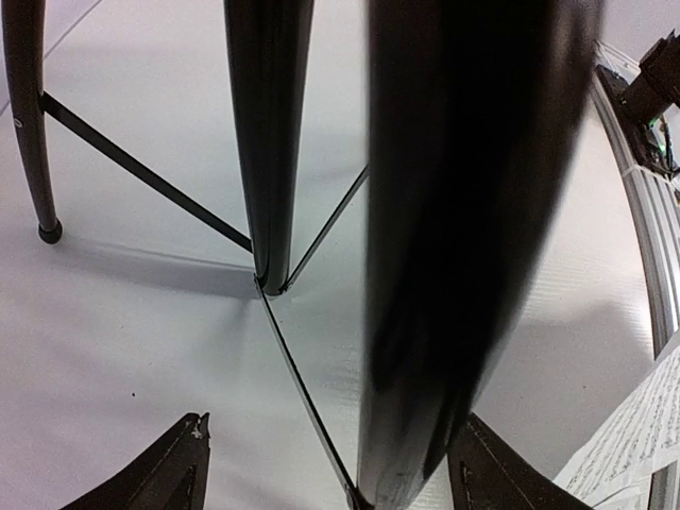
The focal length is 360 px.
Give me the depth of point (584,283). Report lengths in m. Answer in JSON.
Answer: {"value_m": 0.260}
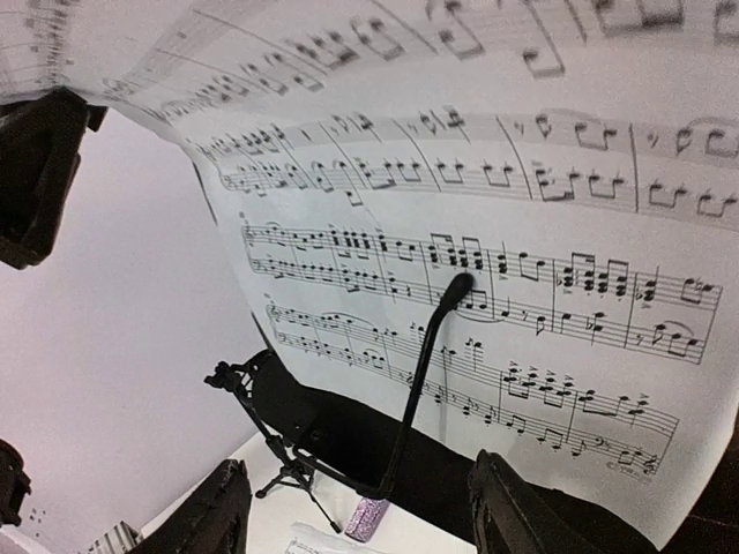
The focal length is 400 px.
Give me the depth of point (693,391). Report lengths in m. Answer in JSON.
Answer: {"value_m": 0.068}
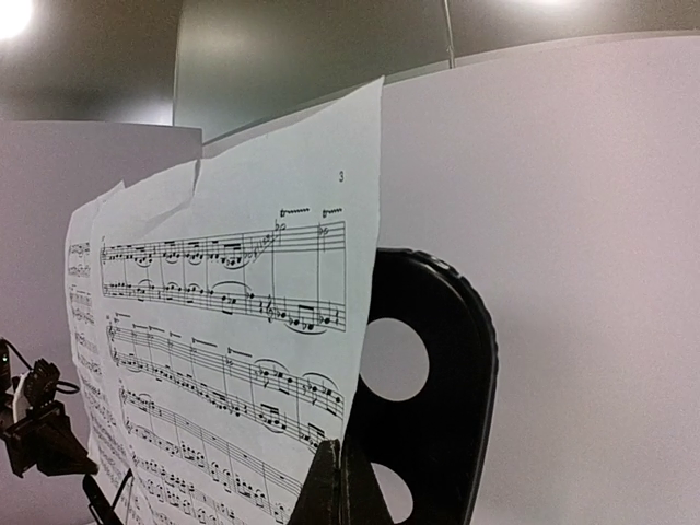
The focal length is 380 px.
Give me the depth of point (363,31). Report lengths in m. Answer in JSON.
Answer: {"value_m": 0.612}
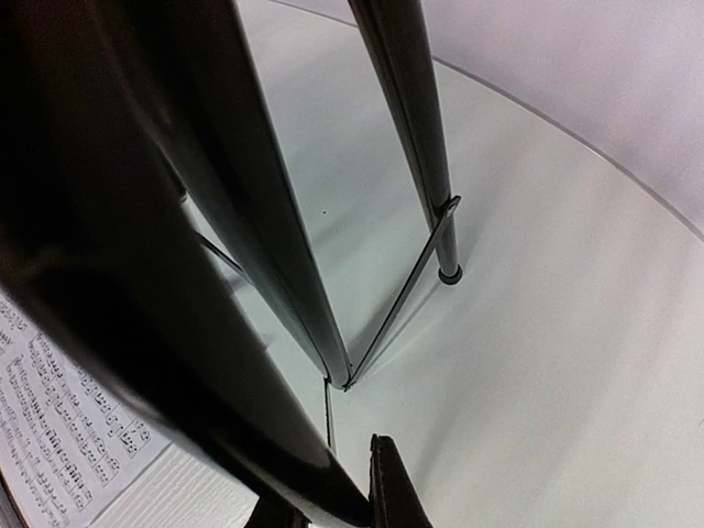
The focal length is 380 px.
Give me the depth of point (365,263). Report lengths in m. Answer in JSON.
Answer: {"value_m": 0.315}
